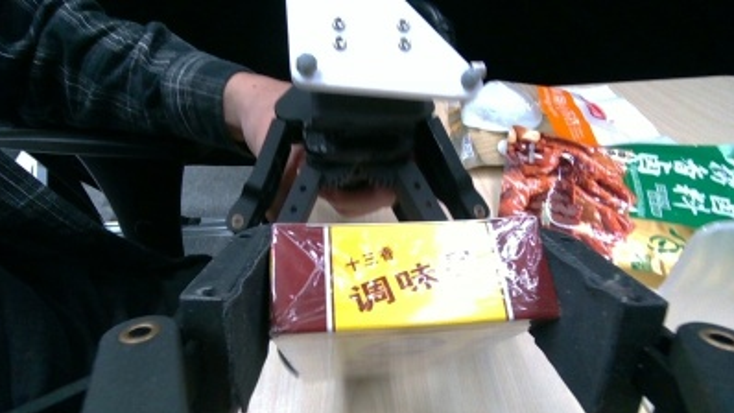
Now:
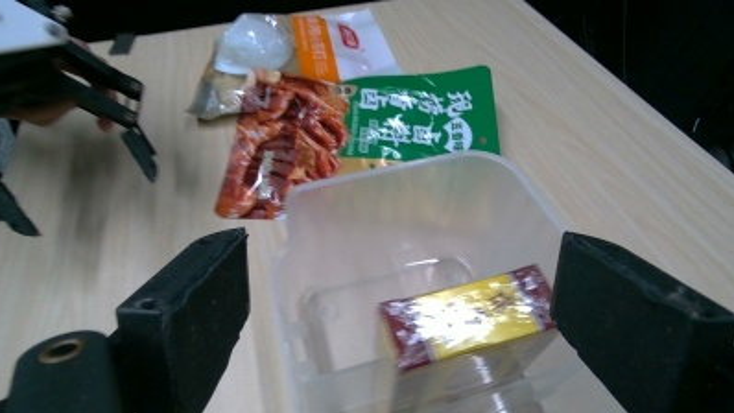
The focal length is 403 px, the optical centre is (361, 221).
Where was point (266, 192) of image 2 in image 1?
hidden
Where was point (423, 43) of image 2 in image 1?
[665, 122]
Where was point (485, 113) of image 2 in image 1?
out of view
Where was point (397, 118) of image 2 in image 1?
[687, 186]
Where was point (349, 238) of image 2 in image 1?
[721, 299]
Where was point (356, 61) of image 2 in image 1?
[610, 130]
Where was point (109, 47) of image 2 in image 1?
hidden
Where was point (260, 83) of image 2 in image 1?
[522, 140]
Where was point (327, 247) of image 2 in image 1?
[690, 306]
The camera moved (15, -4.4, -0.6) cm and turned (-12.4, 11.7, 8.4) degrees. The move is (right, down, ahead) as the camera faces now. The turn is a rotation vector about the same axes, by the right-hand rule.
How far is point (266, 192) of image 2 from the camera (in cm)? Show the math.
In image 1: hidden, so can't triangulate
Depth by eye ≈ 32.5 cm
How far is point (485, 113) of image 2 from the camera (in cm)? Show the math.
In image 1: out of view, so can't triangulate
Depth by eye ≈ 35.1 cm
